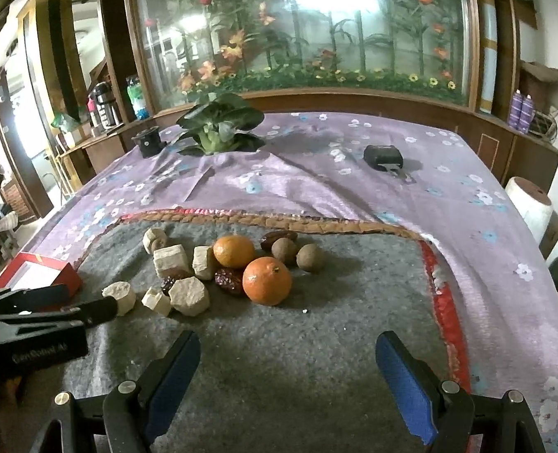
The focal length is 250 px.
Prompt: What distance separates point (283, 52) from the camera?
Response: 1095 mm

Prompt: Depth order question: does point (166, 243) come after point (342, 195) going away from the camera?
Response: no

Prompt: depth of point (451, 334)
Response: 134 mm

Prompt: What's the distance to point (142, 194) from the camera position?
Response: 369 mm

